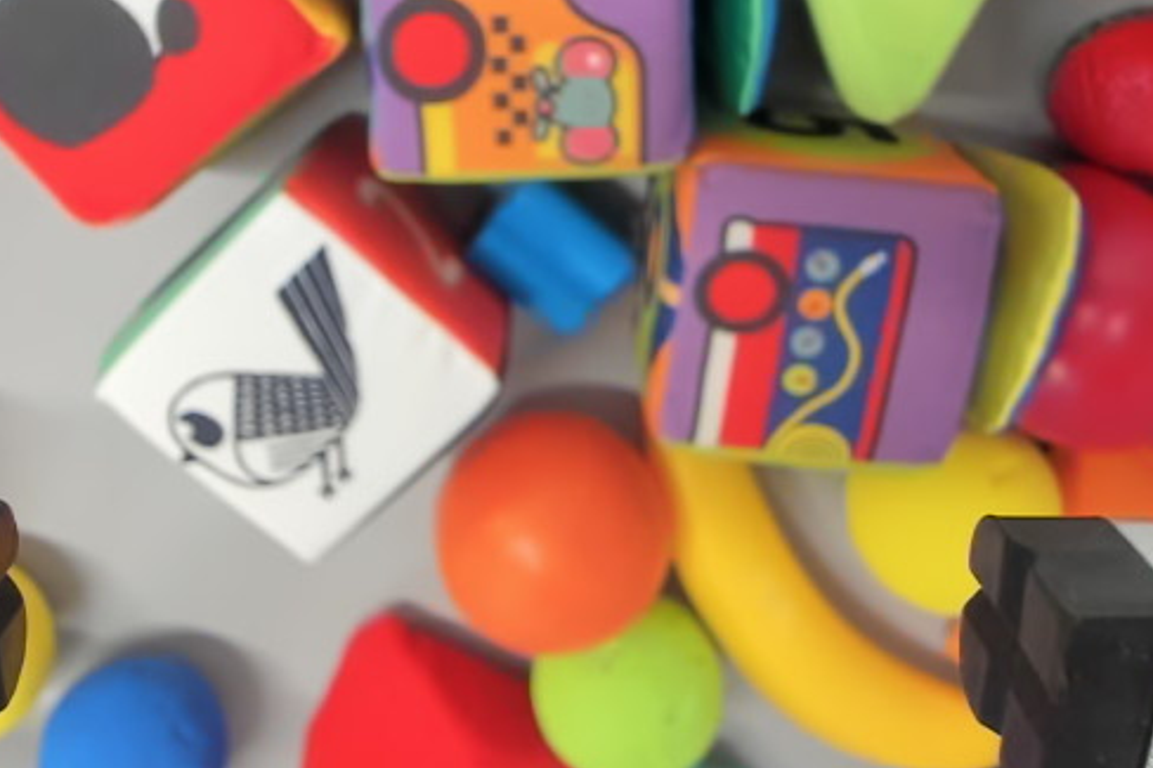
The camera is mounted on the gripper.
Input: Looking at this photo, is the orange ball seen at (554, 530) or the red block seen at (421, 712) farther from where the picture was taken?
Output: Looks like the red block.
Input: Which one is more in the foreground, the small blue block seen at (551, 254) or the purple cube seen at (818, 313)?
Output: That's the purple cube.
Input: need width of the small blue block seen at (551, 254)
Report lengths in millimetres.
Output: Something like 44 mm.
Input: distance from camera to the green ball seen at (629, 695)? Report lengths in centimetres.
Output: Estimated at 36.7 cm.
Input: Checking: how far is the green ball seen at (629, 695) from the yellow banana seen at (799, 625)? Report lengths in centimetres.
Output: About 5.9 cm, straight-line.
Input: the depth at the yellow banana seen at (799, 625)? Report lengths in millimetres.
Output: Approximately 379 mm.
